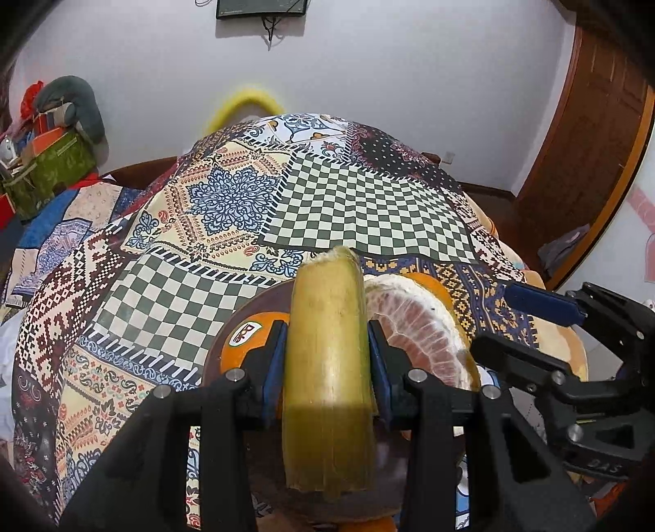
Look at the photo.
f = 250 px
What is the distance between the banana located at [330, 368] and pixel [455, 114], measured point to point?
About 1.691m
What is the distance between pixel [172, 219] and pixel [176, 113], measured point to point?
About 1.150m
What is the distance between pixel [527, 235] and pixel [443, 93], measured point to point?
About 1.195m
